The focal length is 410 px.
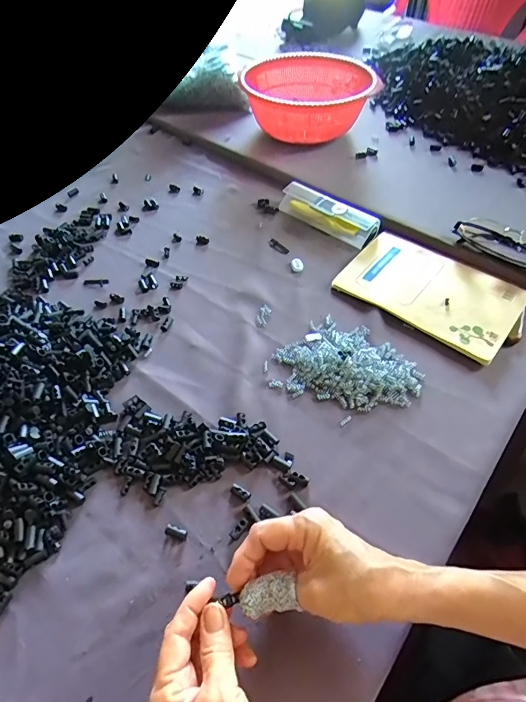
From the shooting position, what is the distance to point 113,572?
0.341m

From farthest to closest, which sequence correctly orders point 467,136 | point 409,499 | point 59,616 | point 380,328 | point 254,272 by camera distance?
point 467,136, point 254,272, point 380,328, point 409,499, point 59,616

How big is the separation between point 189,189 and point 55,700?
665 mm

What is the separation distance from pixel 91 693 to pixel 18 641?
7.3 cm

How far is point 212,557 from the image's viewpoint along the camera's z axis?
345mm

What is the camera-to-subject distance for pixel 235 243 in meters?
0.610

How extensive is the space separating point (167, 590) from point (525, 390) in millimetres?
401

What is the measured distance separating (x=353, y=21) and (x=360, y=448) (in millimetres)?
1327

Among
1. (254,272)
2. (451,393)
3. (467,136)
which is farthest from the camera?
(467,136)

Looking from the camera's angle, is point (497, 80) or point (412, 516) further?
point (497, 80)

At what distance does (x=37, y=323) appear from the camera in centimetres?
47.5

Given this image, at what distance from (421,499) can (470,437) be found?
0.274 ft

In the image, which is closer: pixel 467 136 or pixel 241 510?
pixel 241 510

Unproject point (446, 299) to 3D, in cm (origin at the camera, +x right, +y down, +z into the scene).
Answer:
(22.5, -6.3, 50.5)

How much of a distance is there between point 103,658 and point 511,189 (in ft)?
2.619

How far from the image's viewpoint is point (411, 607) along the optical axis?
261 mm

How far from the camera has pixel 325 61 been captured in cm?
80.4

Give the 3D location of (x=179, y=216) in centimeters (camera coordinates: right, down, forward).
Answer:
(-13.2, -21.4, 65.6)

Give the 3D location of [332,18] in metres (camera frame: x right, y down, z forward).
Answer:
(0.207, -0.987, 1.223)

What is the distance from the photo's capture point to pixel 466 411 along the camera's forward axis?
0.426m

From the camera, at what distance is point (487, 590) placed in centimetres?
26.8

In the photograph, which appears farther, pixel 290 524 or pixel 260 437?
pixel 260 437

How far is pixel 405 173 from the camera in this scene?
730mm
